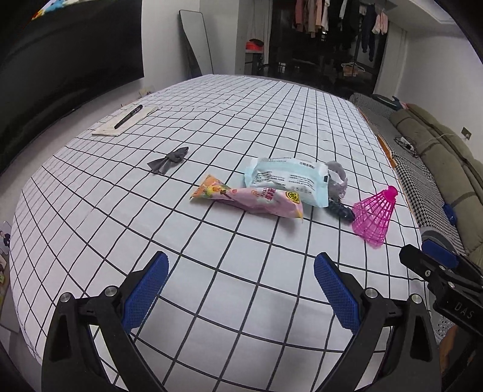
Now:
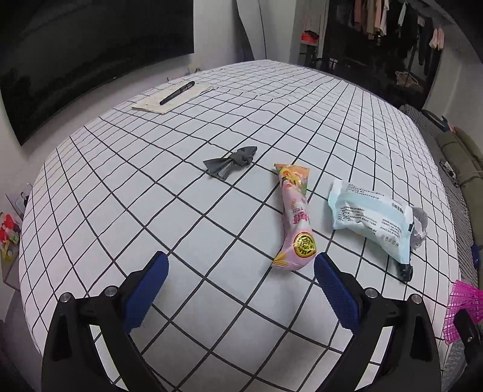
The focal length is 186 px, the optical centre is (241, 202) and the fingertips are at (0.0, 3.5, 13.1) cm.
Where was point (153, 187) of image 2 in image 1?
[113, 189]
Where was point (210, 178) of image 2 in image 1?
[153, 175]
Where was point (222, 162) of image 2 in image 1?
[161, 161]
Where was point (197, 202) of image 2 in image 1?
[145, 192]
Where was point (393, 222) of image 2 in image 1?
[302, 176]
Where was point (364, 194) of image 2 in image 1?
[272, 161]
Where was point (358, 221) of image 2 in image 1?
[268, 181]
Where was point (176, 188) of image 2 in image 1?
[129, 185]
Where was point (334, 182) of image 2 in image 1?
[252, 160]
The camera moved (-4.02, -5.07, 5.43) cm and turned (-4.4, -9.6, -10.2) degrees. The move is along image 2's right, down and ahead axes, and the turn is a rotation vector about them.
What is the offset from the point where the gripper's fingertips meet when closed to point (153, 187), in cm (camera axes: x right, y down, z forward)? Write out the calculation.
In image 1: (113, 189)
Lens distortion: too large to triangulate
Estimated depth ≈ 19.7 cm
Right of the camera ≈ -10.2 cm
Down from the camera ≈ -1.7 cm
Offset = (right, down, depth) - fingertips = (-10.2, -1.7, 19.7) - (0.0, 3.5, 13.1) = (-10.2, -5.2, 6.6) cm
Would closing now pinch that exact spot? no
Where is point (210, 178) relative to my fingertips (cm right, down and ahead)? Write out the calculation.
In image 1: (153, 175)
Lens distortion: too large to triangulate
Estimated depth ≈ 20.8 cm
Right of the camera ≈ -3.6 cm
Down from the camera ≈ -2.6 cm
Offset = (right, down, depth) - fingertips = (-3.6, -2.6, 20.8) - (0.0, 3.5, 13.1) = (-3.6, -6.1, 7.7) cm
Would closing now pinch that exact spot? no
